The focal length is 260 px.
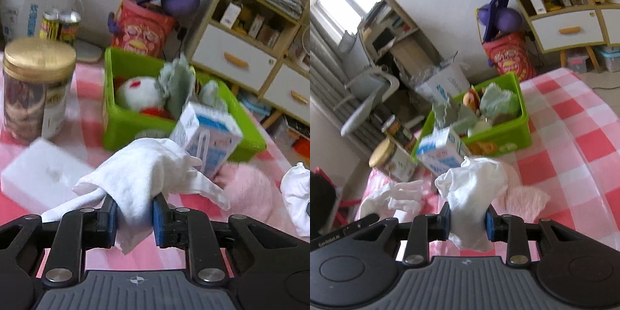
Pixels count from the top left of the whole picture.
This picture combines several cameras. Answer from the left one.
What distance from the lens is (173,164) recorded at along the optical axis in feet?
0.53

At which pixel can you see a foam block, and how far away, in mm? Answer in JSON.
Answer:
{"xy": [39, 176], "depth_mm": 228}

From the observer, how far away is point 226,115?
0.984ft

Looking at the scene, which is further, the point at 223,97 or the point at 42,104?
the point at 223,97

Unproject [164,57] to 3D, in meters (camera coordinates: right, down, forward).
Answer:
(0.050, -0.498, 1.264)

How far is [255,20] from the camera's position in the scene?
1.04 m

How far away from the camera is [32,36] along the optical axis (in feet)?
3.01

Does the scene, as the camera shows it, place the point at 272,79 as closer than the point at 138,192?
No

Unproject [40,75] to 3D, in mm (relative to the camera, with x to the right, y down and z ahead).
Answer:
(-112, -77, 228)

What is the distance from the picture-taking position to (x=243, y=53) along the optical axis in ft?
3.35

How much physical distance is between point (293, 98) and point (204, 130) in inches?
43.39

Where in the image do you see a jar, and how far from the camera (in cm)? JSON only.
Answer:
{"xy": [38, 89], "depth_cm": 23.8}

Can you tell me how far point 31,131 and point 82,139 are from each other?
0.242ft

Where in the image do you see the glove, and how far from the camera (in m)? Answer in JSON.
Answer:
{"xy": [144, 172], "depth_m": 0.141}

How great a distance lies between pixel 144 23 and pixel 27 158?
3.135ft

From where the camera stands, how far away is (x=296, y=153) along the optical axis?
133.3cm

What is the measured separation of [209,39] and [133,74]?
68.7 cm

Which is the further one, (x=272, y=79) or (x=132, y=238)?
(x=272, y=79)

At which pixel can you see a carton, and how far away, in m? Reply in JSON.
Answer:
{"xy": [210, 141], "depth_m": 0.278}

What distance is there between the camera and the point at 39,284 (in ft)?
0.18

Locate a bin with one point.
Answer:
[251, 133]

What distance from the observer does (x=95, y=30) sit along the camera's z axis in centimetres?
125.7
